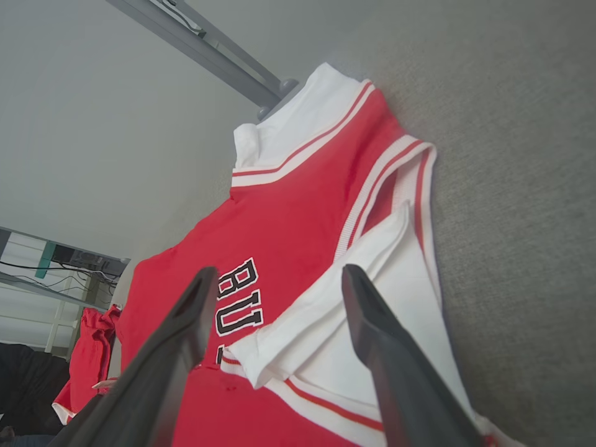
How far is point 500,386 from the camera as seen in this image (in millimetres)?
109

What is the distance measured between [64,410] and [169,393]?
2.119ft

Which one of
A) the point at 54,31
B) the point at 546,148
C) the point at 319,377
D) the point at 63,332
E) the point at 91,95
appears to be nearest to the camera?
the point at 546,148

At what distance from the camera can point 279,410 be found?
169mm

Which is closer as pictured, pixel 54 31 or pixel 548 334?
pixel 548 334

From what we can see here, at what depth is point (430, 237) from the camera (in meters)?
0.15

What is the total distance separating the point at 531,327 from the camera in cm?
11.0

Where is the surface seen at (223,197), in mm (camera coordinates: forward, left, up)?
(352, 86, 30)

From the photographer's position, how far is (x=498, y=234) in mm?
129

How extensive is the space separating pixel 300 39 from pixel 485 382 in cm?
59.2

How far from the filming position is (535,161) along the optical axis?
0.13m

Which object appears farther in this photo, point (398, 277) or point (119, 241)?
point (119, 241)

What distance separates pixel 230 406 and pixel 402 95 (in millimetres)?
231

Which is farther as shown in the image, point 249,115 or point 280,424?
point 249,115

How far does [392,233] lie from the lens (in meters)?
0.15

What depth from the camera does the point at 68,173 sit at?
2.603ft

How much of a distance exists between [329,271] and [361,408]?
0.07 meters

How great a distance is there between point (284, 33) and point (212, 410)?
1.888ft

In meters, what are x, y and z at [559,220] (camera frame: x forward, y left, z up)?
(0.118, -0.097, 0.001)

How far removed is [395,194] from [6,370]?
1.60 metres

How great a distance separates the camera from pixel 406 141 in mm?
168

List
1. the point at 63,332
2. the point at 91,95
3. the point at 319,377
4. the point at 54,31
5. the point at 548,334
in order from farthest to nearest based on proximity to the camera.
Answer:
the point at 63,332, the point at 91,95, the point at 54,31, the point at 319,377, the point at 548,334

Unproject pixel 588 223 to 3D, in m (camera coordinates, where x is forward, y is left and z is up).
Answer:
(0.111, -0.102, 0.000)
